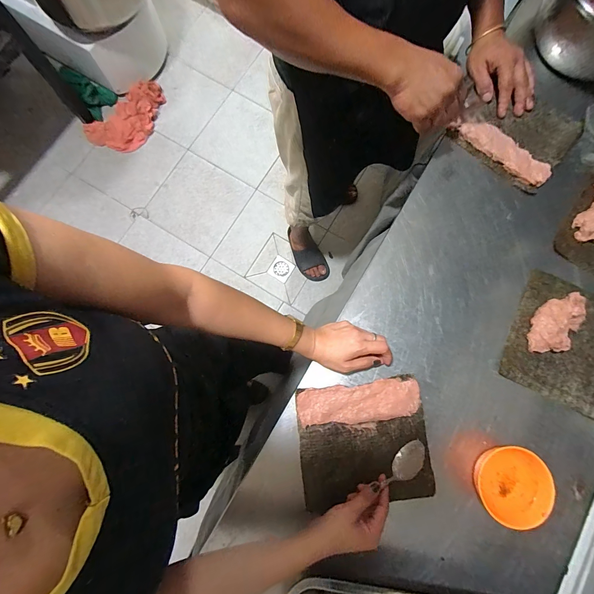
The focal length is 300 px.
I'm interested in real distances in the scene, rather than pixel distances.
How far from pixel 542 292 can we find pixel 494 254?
10.4 centimetres

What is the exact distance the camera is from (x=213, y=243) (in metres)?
1.387

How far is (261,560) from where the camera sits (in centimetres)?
37.7

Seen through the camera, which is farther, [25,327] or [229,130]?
[229,130]

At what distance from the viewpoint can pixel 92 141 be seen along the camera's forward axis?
4.843ft

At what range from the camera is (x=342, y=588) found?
1.311 ft

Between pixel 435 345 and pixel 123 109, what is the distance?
5.765ft

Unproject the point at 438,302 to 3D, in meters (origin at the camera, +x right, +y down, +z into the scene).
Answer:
(0.247, 0.010, 0.522)

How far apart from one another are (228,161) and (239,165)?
0.060 metres

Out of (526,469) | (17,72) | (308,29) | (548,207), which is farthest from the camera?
(17,72)

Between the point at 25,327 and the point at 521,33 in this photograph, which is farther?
the point at 521,33

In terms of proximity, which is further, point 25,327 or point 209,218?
point 209,218

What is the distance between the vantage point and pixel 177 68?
1.577 m

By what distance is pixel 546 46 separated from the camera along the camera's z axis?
0.584 m

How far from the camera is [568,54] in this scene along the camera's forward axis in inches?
22.31

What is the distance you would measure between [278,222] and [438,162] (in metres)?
0.941

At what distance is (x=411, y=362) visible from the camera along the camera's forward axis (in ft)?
1.653

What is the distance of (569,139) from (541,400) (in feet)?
1.602

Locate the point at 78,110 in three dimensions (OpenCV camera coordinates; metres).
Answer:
(-1.107, -0.945, 1.515)

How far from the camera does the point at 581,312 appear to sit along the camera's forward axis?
1.620 feet

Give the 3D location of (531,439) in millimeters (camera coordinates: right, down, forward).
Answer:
(380, 232, 485)

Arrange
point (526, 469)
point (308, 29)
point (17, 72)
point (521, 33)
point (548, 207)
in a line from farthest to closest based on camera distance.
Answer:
point (17, 72), point (521, 33), point (548, 207), point (526, 469), point (308, 29)

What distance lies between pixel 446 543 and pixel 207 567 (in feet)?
1.162
